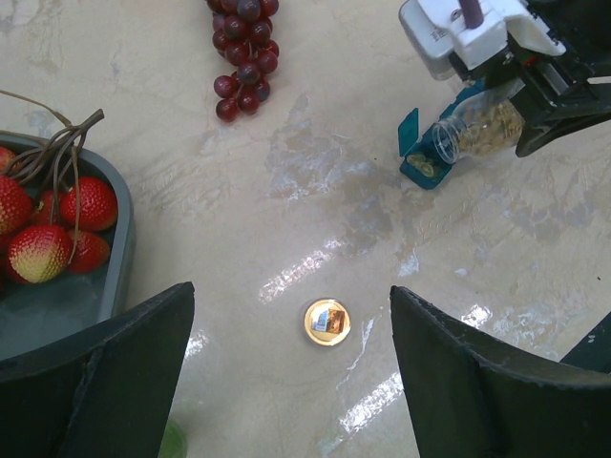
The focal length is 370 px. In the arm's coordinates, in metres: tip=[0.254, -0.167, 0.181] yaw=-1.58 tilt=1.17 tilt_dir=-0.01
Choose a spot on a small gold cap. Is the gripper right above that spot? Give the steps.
Small gold cap: pixel (327, 319)
Going straight down, the gripper lands at: (293, 327)
Error right in the image: about 0.027 m
Error up in the image: about 0.006 m
Image right, in the arm's axes = (cos(yaw), sin(yaw)) = (cos(-1.58), sin(-1.58)) = (-0.009, -1.000)
Image up, in the arm's axes = (-sin(yaw), cos(yaw)) = (1.000, -0.009)
Move = error right * image right + error up * image up = 0.027 * (-0.009, -1.000) + 0.006 * (1.000, -0.009) = (0.006, -0.027) m
Goal = tip + move = (0.254, -0.167) + (0.006, -0.027) = (0.260, -0.194) m
Length of the move = sqrt(0.006^2 + (-0.027)^2) = 0.028 m
Lined up (within 0.02 m)? 0.028 >= 0.02, so no
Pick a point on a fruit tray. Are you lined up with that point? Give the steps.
Fruit tray: pixel (41, 314)
Going straight down, the gripper lands at: (293, 327)
Error right in the image: about -0.203 m
Error up in the image: about 0.008 m
Image right, in the arm's axes = (cos(yaw), sin(yaw)) = (cos(-1.58), sin(-1.58)) = (-0.009, -1.000)
Image up, in the arm's axes = (-sin(yaw), cos(yaw)) = (1.000, -0.009)
Move = error right * image right + error up * image up = -0.203 * (-0.009, -1.000) + 0.008 * (1.000, -0.009) = (0.010, 0.203) m
Goal = tip + move = (0.254, -0.167) + (0.010, 0.203) = (0.264, 0.036) m
Length of the move = sqrt(0.010^2 + 0.203^2) = 0.203 m
Lined up (within 0.02 m)? 0.203 >= 0.02, so no
